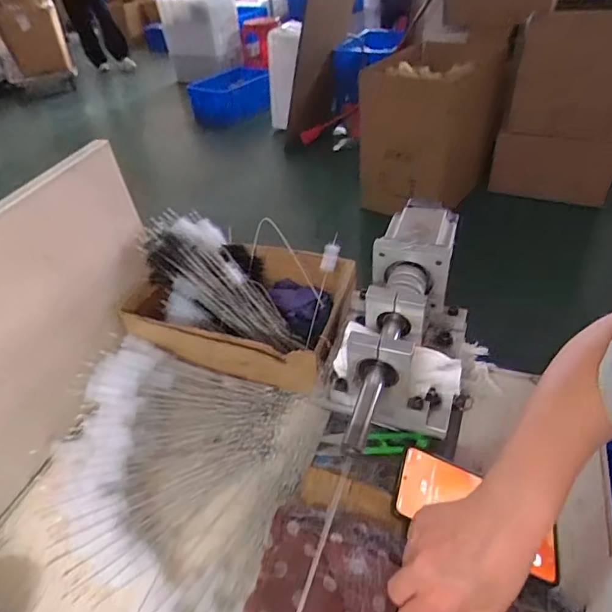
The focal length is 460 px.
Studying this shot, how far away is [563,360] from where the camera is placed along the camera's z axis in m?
0.40

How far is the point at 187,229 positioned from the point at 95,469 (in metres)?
0.34

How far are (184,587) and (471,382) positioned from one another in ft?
1.28

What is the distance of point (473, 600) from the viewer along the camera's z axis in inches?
12.11

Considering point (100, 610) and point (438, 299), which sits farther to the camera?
point (438, 299)

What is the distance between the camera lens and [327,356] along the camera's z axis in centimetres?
53.3

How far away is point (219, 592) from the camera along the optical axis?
0.43 m

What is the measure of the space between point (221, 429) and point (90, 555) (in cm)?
17.8

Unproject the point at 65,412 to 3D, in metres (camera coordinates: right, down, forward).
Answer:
(-0.301, 0.134, 0.574)

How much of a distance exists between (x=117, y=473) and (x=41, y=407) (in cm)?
14.5

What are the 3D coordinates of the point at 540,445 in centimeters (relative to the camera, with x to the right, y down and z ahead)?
(18.7, 11.1, 36.0)

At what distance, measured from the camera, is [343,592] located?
1.210 ft

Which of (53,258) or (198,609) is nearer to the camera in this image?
(198,609)

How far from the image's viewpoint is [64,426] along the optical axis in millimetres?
574

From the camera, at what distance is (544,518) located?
32.1 centimetres

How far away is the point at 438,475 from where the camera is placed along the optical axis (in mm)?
451

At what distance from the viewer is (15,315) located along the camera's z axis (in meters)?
0.51

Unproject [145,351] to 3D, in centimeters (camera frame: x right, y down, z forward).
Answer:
(-20.5, 5.9, 58.4)

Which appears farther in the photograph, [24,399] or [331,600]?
[24,399]

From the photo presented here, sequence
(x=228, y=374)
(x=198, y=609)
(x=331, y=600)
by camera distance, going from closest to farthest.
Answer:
(x=331, y=600)
(x=198, y=609)
(x=228, y=374)

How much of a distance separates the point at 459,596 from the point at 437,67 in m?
2.22

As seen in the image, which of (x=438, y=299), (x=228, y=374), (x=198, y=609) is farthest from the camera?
(x=228, y=374)

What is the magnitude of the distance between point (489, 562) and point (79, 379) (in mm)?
486
